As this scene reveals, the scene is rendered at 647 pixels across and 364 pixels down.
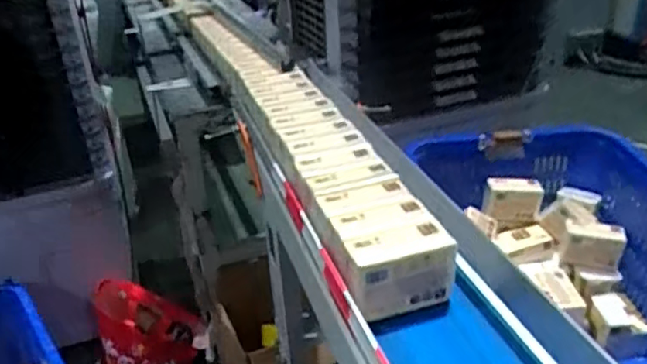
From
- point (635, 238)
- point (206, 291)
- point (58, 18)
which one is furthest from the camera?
point (206, 291)

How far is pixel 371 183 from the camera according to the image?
0.776 metres

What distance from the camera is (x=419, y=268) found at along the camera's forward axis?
2.123 ft

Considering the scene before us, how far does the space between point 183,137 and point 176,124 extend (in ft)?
0.103

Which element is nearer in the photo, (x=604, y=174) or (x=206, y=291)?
(x=604, y=174)

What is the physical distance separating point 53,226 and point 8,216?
0.101 meters

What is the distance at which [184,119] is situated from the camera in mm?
1194

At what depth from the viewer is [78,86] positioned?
1.323 meters

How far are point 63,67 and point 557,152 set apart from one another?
1.120m

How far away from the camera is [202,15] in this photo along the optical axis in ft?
4.864

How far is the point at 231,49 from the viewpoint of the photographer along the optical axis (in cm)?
129.1

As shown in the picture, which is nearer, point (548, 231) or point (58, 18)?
point (58, 18)

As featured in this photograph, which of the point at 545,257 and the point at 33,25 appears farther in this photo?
the point at 545,257

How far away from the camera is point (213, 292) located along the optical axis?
1.478 meters

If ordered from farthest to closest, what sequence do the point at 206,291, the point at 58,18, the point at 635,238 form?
the point at 206,291, the point at 635,238, the point at 58,18

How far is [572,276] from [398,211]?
75.1 cm

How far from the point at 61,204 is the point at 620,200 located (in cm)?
131.4

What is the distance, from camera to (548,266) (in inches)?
50.06

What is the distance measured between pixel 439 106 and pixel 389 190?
0.830 meters

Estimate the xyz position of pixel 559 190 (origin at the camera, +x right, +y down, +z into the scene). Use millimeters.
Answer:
(558, 19, 1382)

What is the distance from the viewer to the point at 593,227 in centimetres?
125.9

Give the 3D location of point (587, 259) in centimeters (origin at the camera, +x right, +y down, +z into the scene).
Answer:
(56.4, 16.7, 125.4)

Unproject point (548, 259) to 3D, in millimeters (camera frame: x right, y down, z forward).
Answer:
(496, 170, 1291)
